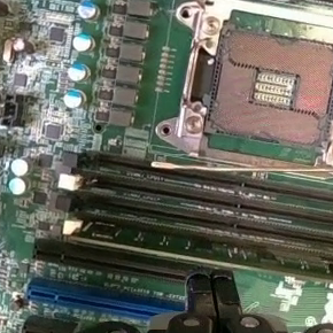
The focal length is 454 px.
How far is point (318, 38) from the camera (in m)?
0.214
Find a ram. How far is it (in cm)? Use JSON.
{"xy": [269, 257], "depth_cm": 20.4}
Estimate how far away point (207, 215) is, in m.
0.218
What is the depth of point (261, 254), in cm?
20.9
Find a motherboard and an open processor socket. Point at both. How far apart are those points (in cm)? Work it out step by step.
Motherboard: pixel (40, 40), depth: about 21.5 cm
Open processor socket: pixel (269, 86), depth: about 21.5 cm
Offset in the image plane: about 11.1 cm
Depth offset = 21.5 - 21.5 = 0.0 cm
Distance = sqrt(offset in the image plane^2 + depth offset^2) = sqrt(11.1^2 + 0.0^2) = 11.1 cm
